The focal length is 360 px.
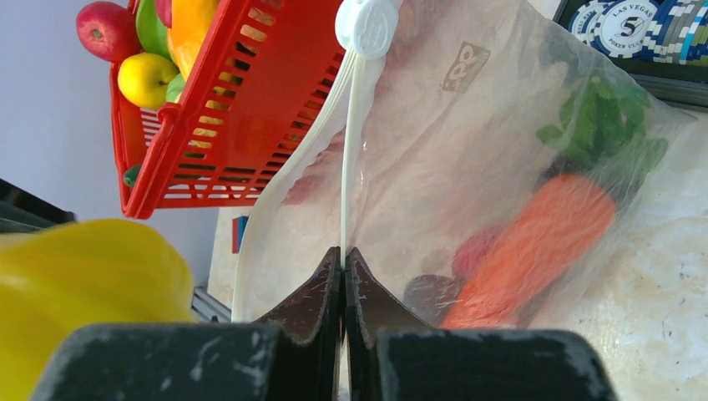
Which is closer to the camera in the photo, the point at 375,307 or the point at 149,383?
the point at 149,383

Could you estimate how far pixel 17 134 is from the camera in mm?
583

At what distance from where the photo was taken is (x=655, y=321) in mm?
255

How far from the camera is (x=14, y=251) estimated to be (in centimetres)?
8.1

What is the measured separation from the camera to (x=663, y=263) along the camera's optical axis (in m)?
0.255

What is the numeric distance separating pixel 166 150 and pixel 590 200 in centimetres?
35.5

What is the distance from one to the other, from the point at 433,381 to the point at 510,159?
18.8 centimetres

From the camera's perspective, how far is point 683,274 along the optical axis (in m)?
0.247

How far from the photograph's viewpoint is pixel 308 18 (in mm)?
325

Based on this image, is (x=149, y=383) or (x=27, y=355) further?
(x=27, y=355)

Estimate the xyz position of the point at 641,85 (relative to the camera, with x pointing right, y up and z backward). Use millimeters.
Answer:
(190, 78, -236)

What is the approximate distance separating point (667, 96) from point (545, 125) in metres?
0.115

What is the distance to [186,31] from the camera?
1.071 ft

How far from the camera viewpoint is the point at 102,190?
2.203 ft

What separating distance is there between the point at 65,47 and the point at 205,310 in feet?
1.802

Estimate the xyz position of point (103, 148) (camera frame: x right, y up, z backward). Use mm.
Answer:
(-467, 102, -666)

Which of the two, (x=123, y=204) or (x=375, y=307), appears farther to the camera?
(x=123, y=204)

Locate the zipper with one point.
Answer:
[352, 142]
